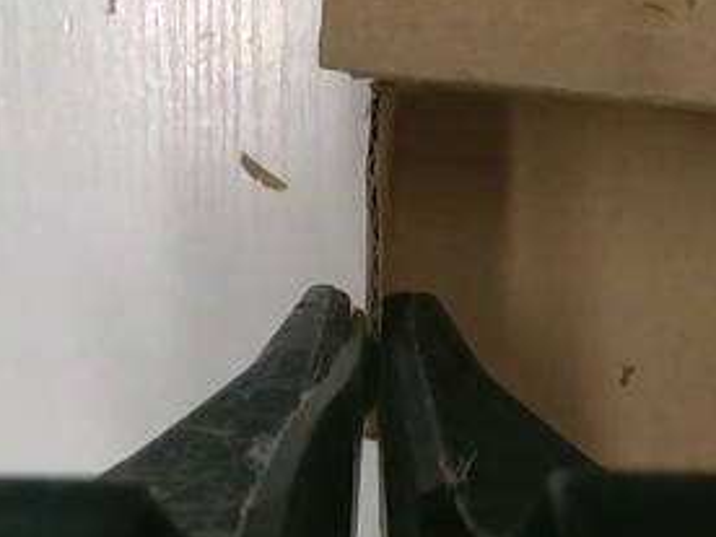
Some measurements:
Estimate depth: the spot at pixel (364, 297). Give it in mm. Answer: 175 mm or so.
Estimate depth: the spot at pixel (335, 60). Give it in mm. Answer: 110 mm or so.
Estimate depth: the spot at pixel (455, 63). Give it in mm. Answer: 111 mm or so.
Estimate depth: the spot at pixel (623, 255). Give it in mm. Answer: 164 mm or so.
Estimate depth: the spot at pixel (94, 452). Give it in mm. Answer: 188 mm or so.
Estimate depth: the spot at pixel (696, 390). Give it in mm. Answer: 166 mm or so.
